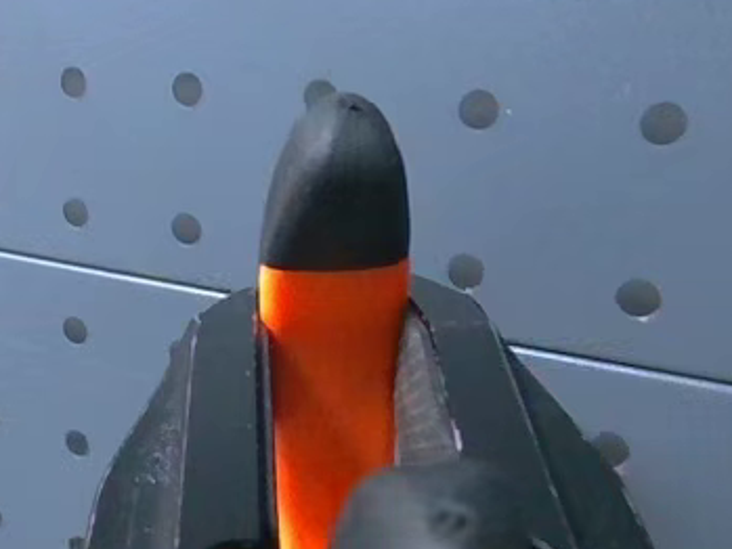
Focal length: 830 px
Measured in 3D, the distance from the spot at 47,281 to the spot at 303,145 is 103 mm.
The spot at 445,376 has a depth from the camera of 78 mm.
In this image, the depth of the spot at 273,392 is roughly 86 mm.
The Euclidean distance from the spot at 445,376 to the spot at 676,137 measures 64 mm.
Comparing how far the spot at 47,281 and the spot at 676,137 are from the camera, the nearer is the spot at 676,137.
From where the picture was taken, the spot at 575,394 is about 136 mm away.
